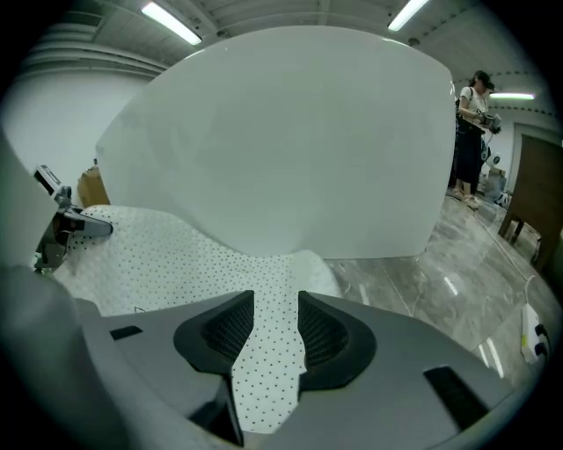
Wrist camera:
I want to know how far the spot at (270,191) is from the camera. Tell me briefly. Somewhere near 29 centimetres.
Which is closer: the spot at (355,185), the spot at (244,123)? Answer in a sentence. It looks like the spot at (244,123) is nearer.
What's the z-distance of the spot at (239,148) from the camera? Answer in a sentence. The camera is 25 centimetres from the spot at (239,148).
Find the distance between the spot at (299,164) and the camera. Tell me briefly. Roughly 25 centimetres.
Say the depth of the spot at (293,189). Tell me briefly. 28 centimetres from the camera.
